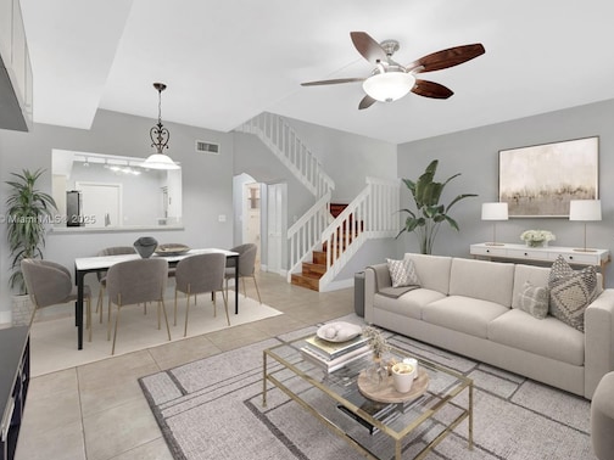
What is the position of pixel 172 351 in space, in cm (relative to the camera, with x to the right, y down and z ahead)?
(-120, 109, 302)

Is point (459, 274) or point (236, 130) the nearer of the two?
point (459, 274)

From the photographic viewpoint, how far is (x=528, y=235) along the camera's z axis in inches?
163

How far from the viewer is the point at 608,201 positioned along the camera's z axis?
3.79 metres

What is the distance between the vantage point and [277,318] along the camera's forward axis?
3.85m

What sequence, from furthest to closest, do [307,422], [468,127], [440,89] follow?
[468,127], [440,89], [307,422]

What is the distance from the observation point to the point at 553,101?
3876 mm

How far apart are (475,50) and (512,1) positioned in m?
0.48

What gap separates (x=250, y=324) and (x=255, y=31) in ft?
9.36

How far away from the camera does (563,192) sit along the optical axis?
4.12 meters

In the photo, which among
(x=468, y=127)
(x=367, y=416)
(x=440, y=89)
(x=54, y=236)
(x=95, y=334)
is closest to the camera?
(x=367, y=416)

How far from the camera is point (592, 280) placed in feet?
7.24

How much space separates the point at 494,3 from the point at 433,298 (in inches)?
95.4

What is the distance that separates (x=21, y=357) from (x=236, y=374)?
1.33m

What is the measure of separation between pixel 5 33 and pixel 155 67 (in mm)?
2026

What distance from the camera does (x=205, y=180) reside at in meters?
5.14

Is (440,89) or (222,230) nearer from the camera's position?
(440,89)

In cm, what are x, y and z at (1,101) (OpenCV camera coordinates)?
(-127, -54, 142)

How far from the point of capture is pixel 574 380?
2035 mm

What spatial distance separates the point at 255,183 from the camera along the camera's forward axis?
7739 millimetres

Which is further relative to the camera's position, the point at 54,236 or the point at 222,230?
the point at 222,230

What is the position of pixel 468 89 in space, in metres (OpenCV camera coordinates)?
(1.91, -1.66, 3.62)

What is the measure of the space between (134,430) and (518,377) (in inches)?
102
